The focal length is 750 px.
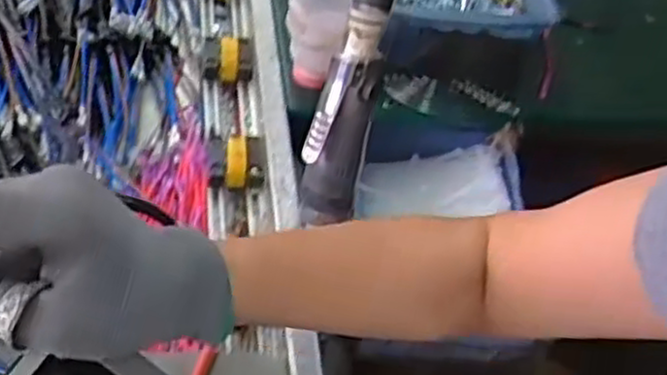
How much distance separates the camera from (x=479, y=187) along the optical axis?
745 mm

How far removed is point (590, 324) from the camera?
415mm

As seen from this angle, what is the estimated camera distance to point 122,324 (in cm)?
32.3

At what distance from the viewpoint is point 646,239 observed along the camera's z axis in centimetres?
35.0

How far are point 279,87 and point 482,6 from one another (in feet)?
0.77

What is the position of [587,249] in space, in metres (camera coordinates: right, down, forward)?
(0.128, 0.032, 0.408)

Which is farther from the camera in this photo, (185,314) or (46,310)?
(185,314)

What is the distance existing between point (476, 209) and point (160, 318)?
446mm

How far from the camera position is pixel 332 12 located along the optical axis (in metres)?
0.63

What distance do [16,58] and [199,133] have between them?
193mm

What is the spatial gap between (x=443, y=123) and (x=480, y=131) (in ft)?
0.13

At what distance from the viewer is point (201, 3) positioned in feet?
2.79

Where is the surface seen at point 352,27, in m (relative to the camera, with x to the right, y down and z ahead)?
(0.011, -0.109, 0.516)

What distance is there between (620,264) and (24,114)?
21.41 inches

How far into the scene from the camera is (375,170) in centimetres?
78.3

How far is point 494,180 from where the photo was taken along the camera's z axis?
756 mm

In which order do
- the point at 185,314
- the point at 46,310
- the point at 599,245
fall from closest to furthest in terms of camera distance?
the point at 46,310 < the point at 185,314 < the point at 599,245

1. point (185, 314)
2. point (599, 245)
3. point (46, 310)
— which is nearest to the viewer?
point (46, 310)

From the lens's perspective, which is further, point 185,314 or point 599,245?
point 599,245

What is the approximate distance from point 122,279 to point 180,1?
25.56 inches

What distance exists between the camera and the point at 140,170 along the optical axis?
698 millimetres

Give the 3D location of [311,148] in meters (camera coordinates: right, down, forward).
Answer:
(-0.018, -0.029, 0.552)
